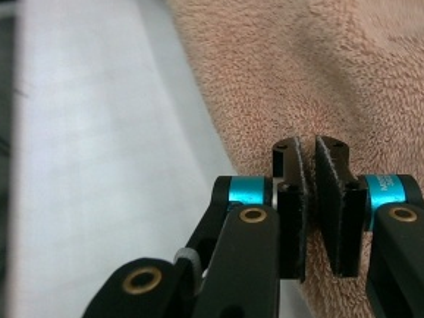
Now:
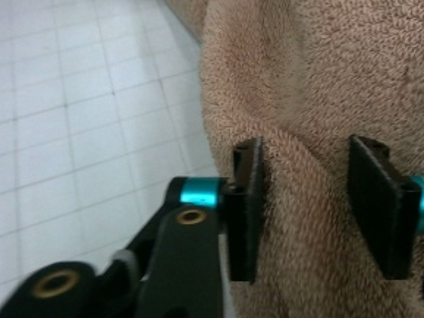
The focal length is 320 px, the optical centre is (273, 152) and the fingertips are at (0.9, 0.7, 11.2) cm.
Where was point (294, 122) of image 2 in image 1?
[290, 76]
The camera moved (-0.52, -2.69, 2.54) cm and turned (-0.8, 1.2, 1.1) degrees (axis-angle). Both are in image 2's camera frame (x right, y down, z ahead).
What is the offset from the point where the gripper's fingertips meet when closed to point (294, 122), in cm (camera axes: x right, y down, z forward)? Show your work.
In image 1: (290, 76)
Lens distortion: small
Without the rotation = (290, 76) rotated by (0.8, -1.2, -1.1) degrees = (282, 71)
Disparity in y = 71 - 122 = -51 px
Pixels from centre = 71 - 152 = -81 px
Depth = (focal length * move down - pixels from centre * move ahead) / disparity = (320 * (-2.69) - (-81) * 2.54) / (-51) = (-860.8 - (-205.74)) / (-51) = -655.06 / (-51) = 12.8 cm
Right of the camera = (x - centre x) * depth / focal length = (294 - 273) * 12.8 / 320 = 0.8 cm
Down from the camera = (y - centre y) * depth / focal length = (122 - 152) * 12.8 / 320 = -1.2 cm
From the fingertips = (right, down, depth) - fingertips = (0.8, -1.2, 12.8) - (0.9, 0.7, 11.2) = (-0.1, -1.9, 1.6) cm
Between the fingers? no
